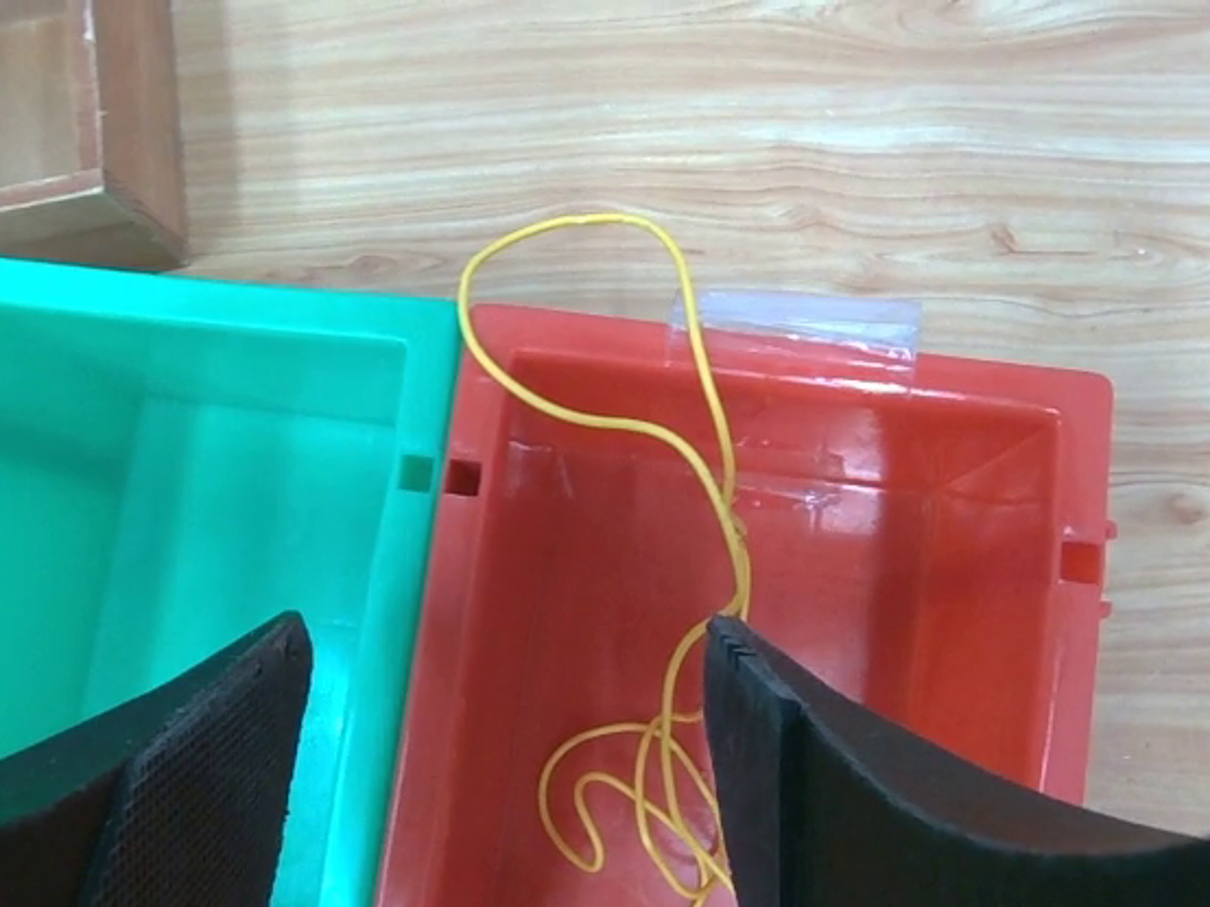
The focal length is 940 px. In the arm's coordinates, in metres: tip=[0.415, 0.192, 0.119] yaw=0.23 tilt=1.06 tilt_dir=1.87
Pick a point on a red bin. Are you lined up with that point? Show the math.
Red bin: pixel (1080, 656)
Spot straight below the gripper: (572, 663)
Offset right in the picture ≈ 0.095 m
Offset up in the picture ≈ -0.002 m
Picture right, in the arm's axes = (cos(yaw), sin(yaw)) = (cos(0.23), sin(0.23)) = (0.974, 0.228)
Picture up, in the arm's axes = (-sin(yaw), cos(yaw)) = (-0.228, 0.974)
Move = offset right × picture right + offset up × picture up = 0.095 × (0.974, 0.228) + (-0.002) × (-0.228, 0.974) = (0.093, 0.020) m
Target = tip + move = (0.415, 0.192) + (0.093, 0.020) = (0.508, 0.212) m
Length of the move = √(0.093² + 0.020²) = 0.095 m
Lined up (within 0.02 m)? 0.095 ≥ 0.02, so no
